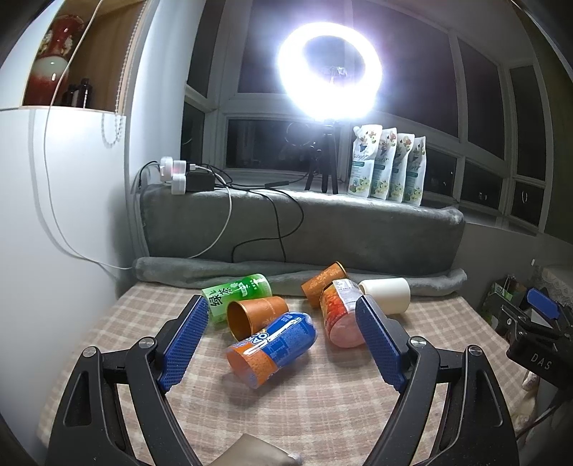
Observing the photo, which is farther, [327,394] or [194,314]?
[327,394]

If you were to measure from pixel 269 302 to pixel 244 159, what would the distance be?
3.330ft

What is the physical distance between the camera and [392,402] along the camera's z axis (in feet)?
0.673

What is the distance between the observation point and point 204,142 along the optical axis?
3.366ft

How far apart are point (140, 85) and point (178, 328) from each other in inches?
23.54

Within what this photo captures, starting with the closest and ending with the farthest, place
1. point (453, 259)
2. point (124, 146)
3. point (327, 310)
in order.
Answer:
point (327, 310)
point (124, 146)
point (453, 259)

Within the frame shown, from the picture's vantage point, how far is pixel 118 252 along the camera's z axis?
1.381 feet

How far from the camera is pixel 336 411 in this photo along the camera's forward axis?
20.4 cm

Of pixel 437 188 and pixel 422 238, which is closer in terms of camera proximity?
pixel 422 238

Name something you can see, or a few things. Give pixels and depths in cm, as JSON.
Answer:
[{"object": "checked cloth", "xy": [322, 412], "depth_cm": 20.4}]

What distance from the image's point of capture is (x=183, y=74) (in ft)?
1.824

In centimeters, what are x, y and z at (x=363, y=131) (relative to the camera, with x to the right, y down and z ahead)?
(24.4, -32.2, 57.6)

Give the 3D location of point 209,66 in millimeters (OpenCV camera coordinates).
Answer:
(-395, -931, 874)

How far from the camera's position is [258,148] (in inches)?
45.39

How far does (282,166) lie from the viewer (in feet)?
3.908

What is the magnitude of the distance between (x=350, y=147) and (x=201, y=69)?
913 mm

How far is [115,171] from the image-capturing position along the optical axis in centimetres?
38.1

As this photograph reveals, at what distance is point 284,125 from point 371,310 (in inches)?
47.02
